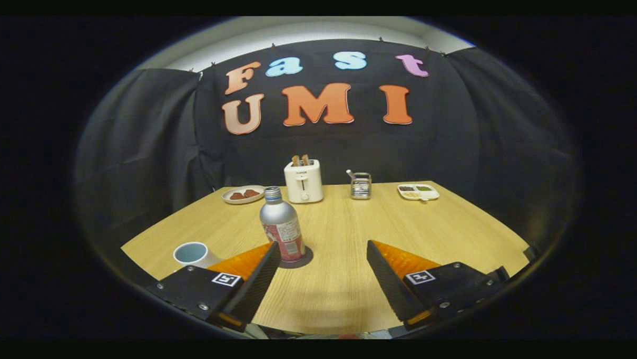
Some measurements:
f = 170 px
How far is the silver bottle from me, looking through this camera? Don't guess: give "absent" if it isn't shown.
299 mm
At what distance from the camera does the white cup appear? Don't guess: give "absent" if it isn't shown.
237 mm
